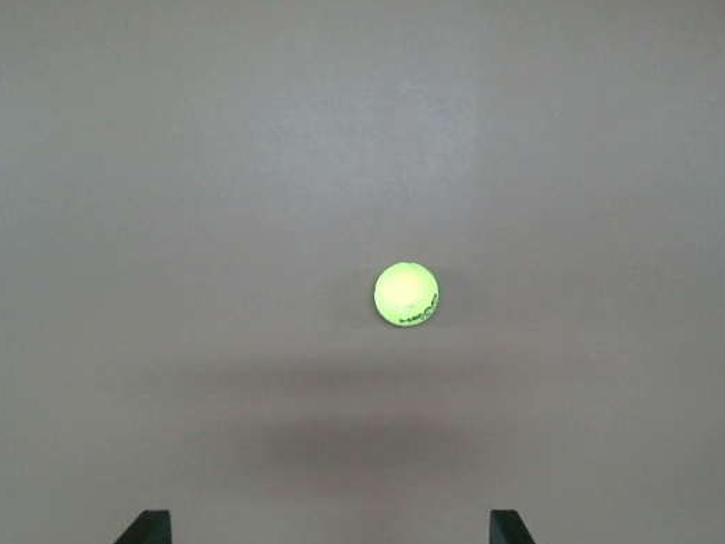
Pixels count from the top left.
From the lens, the small fuzzy yellow-green tennis ball is about fifty-five centimetres away.
In the gripper frame, the vertical correction needed to align with the small fuzzy yellow-green tennis ball is five centimetres up.
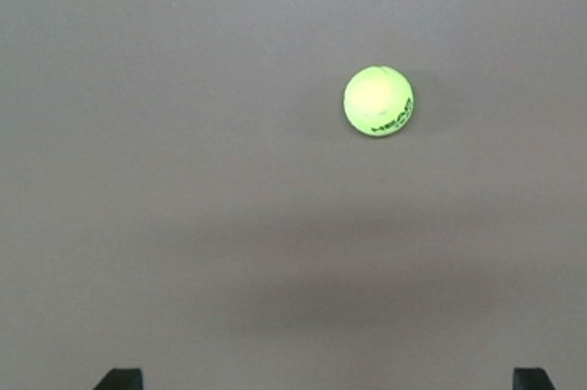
From the lens, the small fuzzy yellow-green tennis ball is about fifty-eight centimetres away.
In the gripper frame, the vertical correction needed to align with the small fuzzy yellow-green tennis ball is seven centimetres up.
